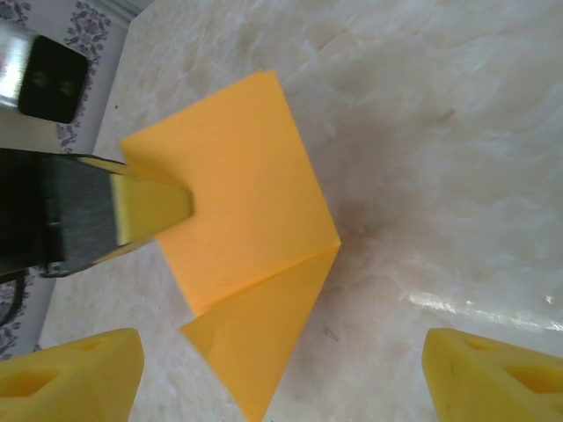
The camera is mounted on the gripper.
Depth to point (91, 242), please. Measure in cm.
15.9 centimetres

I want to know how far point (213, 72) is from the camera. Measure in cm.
42.2 centimetres

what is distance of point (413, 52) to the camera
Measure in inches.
9.2 inches

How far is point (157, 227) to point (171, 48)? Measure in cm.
47.6 centimetres

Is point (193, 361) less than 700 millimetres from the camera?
Yes

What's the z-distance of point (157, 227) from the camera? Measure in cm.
16.2 centimetres

